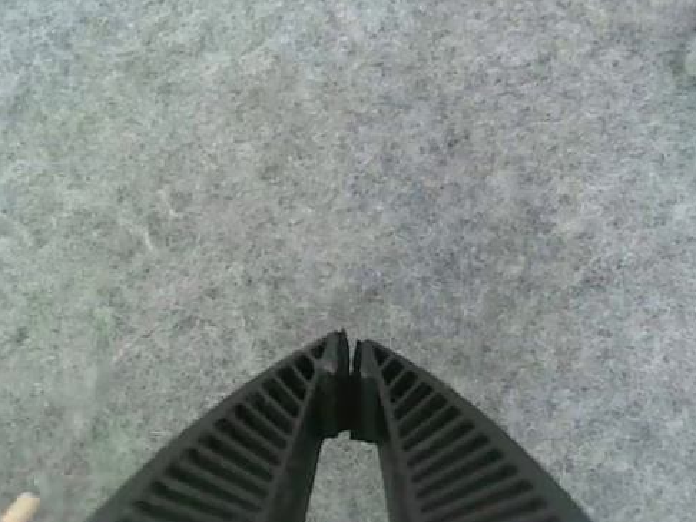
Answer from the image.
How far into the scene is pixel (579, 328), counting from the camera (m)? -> Roughly 0.172 metres.
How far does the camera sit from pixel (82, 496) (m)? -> 0.175 metres or so.
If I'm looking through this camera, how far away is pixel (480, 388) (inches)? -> Approximately 6.7 inches.
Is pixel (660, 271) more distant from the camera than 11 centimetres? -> yes
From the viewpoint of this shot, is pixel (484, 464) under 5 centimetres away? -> no
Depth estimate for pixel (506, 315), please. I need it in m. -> Somewhere near 0.176 metres.
